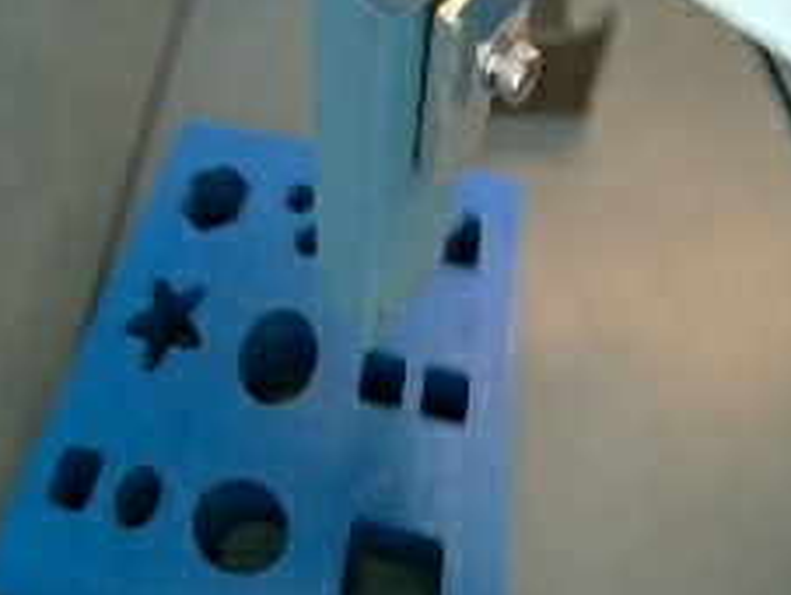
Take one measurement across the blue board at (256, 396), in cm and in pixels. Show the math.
True span ≈ 23.1 cm
Opposite edges: (66, 385), (513, 413)
Span in the image = sqrt((513 - 66)^2 + (413 - 385)^2) = 448 px
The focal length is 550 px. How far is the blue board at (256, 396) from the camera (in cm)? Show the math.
Depth = focal length * true span / span in the image = 550 * 23.1 / 448 = 28.4 cm
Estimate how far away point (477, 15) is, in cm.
11.4
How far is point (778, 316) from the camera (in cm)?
35.1
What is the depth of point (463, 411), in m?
0.299
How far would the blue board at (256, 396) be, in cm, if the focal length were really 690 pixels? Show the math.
Depth = focal length * true span / span in the image = 690 * 23.1 / 448 = 35.6 cm
